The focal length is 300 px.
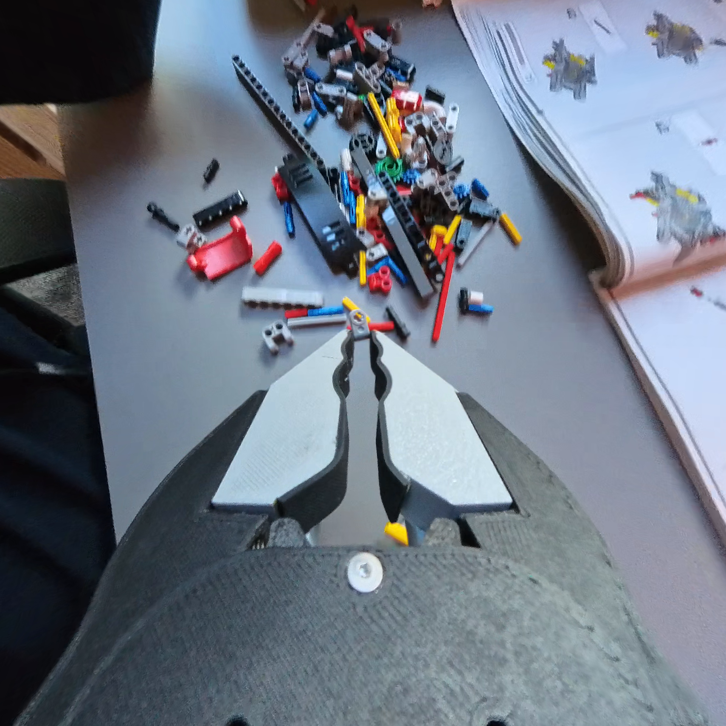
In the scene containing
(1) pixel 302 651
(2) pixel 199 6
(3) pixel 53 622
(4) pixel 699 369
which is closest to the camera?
(1) pixel 302 651

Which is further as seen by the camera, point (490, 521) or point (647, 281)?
point (647, 281)

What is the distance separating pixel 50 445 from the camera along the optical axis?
0.182 m

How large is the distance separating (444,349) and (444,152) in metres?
0.144

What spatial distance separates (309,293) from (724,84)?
0.317m

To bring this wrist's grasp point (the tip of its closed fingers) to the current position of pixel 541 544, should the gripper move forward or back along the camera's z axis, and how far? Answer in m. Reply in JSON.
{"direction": "back", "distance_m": 0.095}

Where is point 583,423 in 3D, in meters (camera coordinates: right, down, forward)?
(0.139, 0.038, 0.192)

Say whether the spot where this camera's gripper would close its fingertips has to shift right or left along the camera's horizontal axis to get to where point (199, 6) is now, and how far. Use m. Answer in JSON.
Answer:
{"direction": "left", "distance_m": 0.134}

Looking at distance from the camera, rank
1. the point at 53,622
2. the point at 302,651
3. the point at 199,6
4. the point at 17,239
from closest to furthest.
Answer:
the point at 302,651, the point at 53,622, the point at 17,239, the point at 199,6

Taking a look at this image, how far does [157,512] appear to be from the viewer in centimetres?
6.2

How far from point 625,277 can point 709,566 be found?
6.92 inches

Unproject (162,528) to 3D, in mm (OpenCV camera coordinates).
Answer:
(-39, 32, 59)

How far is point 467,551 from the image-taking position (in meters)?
0.053

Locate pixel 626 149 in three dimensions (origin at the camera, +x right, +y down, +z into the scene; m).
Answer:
(0.173, -0.140, 0.200)

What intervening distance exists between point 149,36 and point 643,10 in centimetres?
37.6

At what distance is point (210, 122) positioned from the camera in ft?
0.765

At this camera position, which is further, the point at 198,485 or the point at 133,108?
the point at 133,108

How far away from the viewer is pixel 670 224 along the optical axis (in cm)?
18.2

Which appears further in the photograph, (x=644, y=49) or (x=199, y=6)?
(x=199, y=6)

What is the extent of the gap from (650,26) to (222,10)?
340 mm

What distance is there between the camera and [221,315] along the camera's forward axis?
0.208m

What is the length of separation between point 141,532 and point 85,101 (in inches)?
12.25

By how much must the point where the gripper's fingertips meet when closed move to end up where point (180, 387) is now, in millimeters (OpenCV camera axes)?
(-120, 30, 47)

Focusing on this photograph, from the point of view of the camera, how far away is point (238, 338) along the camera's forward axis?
0.673 ft

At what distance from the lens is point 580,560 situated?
5.5 cm

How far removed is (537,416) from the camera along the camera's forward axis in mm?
194

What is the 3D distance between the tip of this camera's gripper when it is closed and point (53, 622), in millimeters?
230
